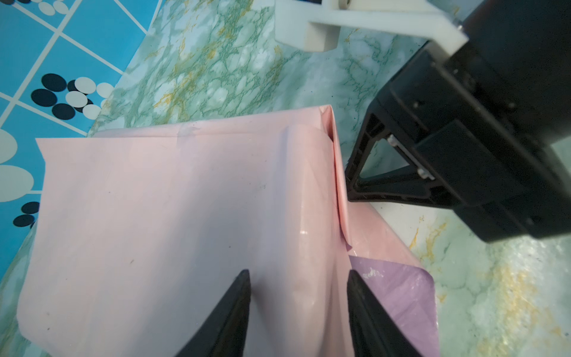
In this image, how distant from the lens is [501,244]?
12.5 cm

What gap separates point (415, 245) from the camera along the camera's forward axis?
0.140 meters

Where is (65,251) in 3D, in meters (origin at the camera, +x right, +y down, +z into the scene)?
(-0.152, 0.053, 0.131)

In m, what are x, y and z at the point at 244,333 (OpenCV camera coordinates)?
(-0.023, 0.067, 0.085)

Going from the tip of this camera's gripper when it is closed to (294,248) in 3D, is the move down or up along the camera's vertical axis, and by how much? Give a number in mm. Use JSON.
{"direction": "up", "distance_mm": 19}

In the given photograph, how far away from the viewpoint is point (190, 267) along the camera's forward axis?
0.348 ft

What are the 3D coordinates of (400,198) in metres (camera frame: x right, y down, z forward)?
(0.062, 0.019, 0.122)

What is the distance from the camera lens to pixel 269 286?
87 millimetres

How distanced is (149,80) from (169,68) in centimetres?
4.0

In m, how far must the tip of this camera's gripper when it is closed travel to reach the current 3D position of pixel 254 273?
0.020

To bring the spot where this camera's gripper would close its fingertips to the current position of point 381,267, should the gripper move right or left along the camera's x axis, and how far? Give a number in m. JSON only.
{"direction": "right", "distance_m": 0.060}

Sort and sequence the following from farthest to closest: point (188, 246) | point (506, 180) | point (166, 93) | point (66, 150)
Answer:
point (166, 93), point (66, 150), point (188, 246), point (506, 180)

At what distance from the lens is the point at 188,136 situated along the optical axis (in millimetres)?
127

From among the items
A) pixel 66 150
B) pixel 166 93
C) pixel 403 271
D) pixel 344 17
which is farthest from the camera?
pixel 166 93

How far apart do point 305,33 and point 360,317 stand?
0.391 feet

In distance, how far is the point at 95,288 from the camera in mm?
120

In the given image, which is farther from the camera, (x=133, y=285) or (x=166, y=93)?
(x=166, y=93)

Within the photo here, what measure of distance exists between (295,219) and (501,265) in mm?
136

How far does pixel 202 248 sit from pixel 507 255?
0.593ft

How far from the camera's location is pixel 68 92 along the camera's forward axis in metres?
0.322

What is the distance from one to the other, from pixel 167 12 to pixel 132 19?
2.87 inches

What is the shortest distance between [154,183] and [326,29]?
0.442 ft

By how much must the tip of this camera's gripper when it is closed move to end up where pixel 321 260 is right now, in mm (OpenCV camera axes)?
(10, -15, -13)

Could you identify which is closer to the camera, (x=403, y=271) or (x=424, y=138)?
(x=424, y=138)

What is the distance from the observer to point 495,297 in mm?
120

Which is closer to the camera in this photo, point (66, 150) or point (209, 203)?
point (209, 203)

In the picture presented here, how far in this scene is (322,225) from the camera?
0.276ft
